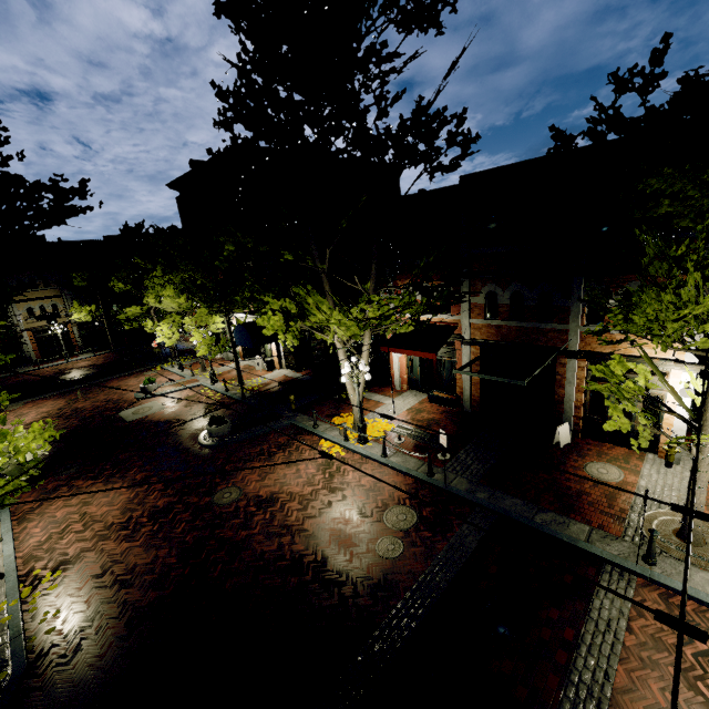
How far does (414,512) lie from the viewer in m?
10.5

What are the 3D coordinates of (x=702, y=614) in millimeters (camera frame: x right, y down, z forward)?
(6933, 5170, 7055)

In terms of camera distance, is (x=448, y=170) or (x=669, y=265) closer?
(x=669, y=265)

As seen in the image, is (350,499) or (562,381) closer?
(350,499)

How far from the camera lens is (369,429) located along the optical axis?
15.4 meters

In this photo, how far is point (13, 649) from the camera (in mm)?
7688

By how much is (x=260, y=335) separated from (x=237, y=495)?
31.0ft

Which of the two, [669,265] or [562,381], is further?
[562,381]

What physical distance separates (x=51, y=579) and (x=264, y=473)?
6283 mm

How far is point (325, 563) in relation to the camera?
9.16 m

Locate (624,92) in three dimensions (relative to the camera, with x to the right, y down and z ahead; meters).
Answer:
(4.31, -4.19, 5.66)

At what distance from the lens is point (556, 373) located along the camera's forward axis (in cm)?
1312

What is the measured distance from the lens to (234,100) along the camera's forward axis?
416 inches

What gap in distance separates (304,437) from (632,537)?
11.4 meters

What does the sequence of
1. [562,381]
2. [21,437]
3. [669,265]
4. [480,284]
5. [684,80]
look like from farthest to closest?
[480,284]
[562,381]
[21,437]
[669,265]
[684,80]

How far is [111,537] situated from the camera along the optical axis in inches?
428

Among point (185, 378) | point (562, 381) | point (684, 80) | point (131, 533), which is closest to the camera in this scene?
point (684, 80)

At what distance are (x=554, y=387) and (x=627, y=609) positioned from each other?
762 centimetres

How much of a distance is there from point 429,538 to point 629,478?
21.8ft

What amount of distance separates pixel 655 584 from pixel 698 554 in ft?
4.85

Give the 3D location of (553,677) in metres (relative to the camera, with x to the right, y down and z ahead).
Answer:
(3.55, 5.76, 6.32)

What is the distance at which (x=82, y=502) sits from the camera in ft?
41.9

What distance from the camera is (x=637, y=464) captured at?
11391 mm
